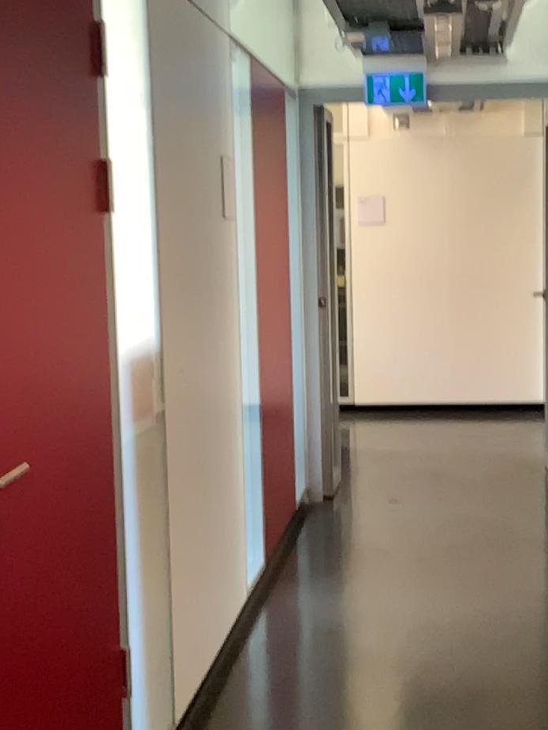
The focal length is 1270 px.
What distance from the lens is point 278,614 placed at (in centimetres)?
485

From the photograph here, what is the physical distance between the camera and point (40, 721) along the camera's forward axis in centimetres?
246

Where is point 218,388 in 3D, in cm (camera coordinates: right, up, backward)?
(-19, -8, -441)

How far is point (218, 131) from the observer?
4.45 metres

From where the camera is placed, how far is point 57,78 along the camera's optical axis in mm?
2598

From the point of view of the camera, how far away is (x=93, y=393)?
288 centimetres

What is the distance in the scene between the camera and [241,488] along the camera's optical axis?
15.8ft

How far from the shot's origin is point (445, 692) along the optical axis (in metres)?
3.96

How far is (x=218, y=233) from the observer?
14.5 feet

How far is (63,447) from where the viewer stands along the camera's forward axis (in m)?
2.65

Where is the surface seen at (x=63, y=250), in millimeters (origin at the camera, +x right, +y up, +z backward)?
(-428, 233, -2637)
